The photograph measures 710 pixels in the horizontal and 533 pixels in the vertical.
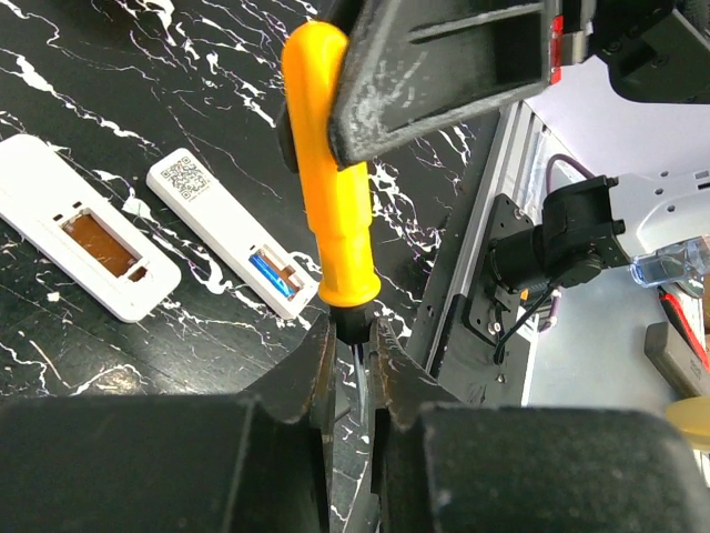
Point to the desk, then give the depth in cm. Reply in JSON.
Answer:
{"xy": [168, 90], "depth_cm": 34.5}

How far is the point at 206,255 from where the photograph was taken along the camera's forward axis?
32.6 cm

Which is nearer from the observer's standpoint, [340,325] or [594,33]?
[340,325]

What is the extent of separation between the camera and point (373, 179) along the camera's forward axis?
44.4 centimetres

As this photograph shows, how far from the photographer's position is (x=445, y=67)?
0.388ft

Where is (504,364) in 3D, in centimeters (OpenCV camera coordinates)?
(16.0, 10.2, 46.8)

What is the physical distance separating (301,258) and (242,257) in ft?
0.208

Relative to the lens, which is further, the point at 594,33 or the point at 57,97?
the point at 57,97

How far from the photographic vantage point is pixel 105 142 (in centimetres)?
30.7

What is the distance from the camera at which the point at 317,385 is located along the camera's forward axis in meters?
0.085

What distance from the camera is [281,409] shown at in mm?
72

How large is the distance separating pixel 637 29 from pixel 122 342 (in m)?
0.330

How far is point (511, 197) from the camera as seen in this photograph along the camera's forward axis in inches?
22.61

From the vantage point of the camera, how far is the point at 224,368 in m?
0.310

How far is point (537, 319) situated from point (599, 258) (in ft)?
0.516

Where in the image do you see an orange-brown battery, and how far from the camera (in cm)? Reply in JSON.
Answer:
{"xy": [98, 245], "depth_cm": 27.8}

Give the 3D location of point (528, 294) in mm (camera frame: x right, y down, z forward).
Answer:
(208, 29, 522)

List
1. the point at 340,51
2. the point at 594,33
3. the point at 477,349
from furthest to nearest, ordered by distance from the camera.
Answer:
the point at 477,349
the point at 594,33
the point at 340,51

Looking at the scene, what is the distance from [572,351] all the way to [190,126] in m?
0.512

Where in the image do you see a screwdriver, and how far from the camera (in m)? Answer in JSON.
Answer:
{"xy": [331, 167], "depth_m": 0.106}

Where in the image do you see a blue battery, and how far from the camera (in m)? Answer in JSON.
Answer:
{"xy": [269, 272], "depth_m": 0.331}
